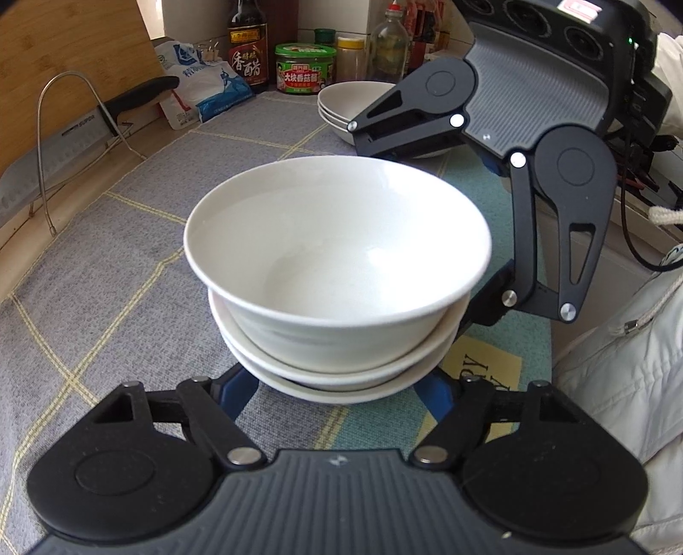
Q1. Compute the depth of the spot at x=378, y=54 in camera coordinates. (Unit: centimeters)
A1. 44.3 cm.

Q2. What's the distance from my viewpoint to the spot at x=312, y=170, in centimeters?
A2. 14.5 cm.

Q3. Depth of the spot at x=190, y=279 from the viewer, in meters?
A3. 0.202 m.

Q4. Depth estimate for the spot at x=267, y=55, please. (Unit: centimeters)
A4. 43.0 cm.

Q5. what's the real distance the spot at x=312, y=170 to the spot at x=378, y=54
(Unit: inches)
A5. 18.4 in.

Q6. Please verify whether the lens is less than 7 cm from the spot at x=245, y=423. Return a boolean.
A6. False

